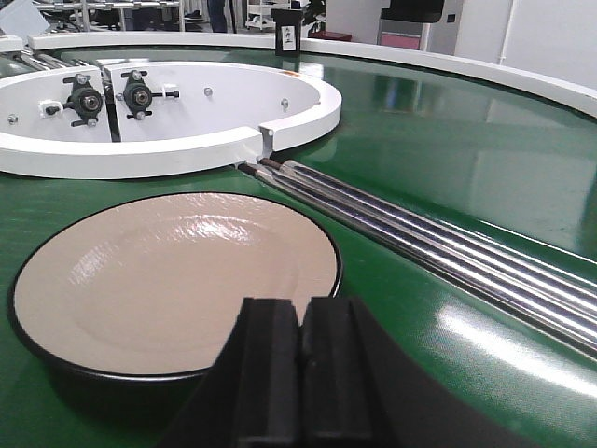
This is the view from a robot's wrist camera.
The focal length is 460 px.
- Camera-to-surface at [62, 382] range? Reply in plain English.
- The surface at [62, 382] sits about 28.5 centimetres away.
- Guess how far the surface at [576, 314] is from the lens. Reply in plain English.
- The depth is 36.0 centimetres.
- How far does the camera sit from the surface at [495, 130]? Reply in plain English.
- Depth: 80.5 centimetres.
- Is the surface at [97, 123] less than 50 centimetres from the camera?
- nope
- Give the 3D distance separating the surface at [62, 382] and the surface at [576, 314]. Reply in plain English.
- About 36.6 centimetres.
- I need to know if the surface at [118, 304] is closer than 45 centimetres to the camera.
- yep
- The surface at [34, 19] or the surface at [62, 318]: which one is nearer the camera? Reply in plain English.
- The surface at [62, 318] is closer to the camera.
